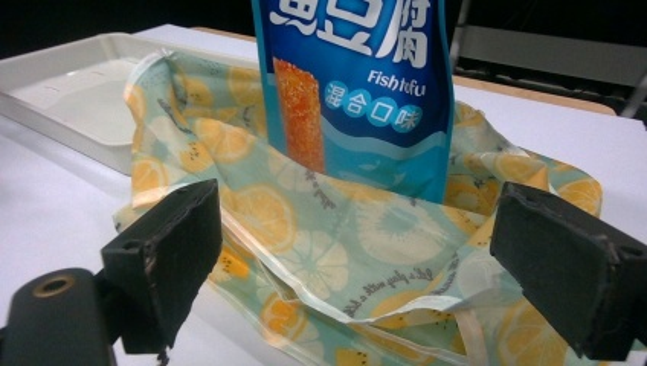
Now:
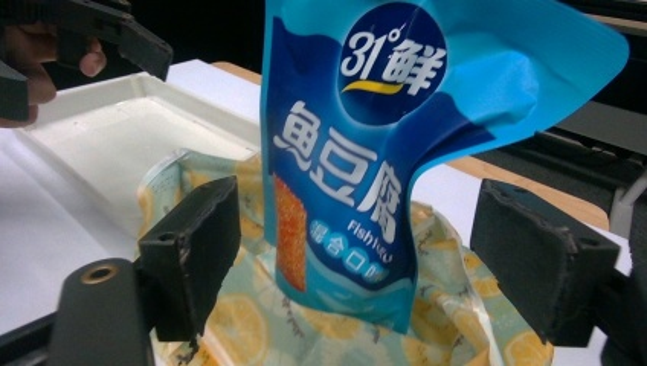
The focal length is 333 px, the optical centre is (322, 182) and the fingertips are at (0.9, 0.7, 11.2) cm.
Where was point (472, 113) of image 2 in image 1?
out of view
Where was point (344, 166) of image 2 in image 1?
[356, 8]
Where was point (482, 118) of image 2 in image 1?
out of view
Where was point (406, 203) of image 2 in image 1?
[438, 11]
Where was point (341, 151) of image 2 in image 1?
out of view
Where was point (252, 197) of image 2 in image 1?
[251, 113]
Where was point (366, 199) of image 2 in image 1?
[385, 41]
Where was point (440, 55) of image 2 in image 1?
out of view
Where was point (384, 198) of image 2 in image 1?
[407, 25]
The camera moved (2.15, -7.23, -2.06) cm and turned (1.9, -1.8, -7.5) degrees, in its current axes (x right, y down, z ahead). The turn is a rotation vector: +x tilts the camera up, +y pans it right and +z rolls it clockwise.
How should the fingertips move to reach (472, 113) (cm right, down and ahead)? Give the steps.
Match in image 1: out of view, so can't triangulate
Depth ≈ 14.0 cm
Right of the camera = (x − centre x) × depth / focal length = (472 − 322) × 14.0 / 333 = 6.3 cm
Down from the camera = (y − centre y) × depth / focal length = (113 − 182) × 14.0 / 333 = -2.9 cm
From the fingertips = (right, down, depth) − fingertips = (6.3, -2.9, 14.0) − (0.9, 0.7, 11.2) = (5.4, -3.6, 2.8) cm
If I closed now, would that point be between the fingertips? no
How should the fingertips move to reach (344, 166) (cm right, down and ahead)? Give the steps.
Match in image 1: (356, 8)
Lens distortion: small
Without the rotation = (356, 8) rotated by (-1.9, 1.8, 7.5) degrees = (387, 28)
Disparity in y = 28 − 166 = -138 px
Pixels from centre = 28 − 182 = -154 px
Depth = (focal length × move down − pixels from centre × move ahead) / disparity = (333 × (-7.23) − (-154) × (-2.06)) / (-138) = (-2407.59 − 317.24) / (-138) = -2724.83 / (-138) = 19.7 cm
Right of the camera = (x − centre x) × depth / focal length = (344 − 322) × 19.7 / 333 = 1.3 cm
Down from the camera = (y − centre y) × depth / focal length = (166 − 182) × 19.7 / 333 = -0.9 cm
From the fingertips = (right, down, depth) − fingertips = (1.3, -0.9, 19.7) − (0.9, 0.7, 11.2) = (0.4, -1.6, 8.5) cm
If I closed now, would that point be between the fingertips? no
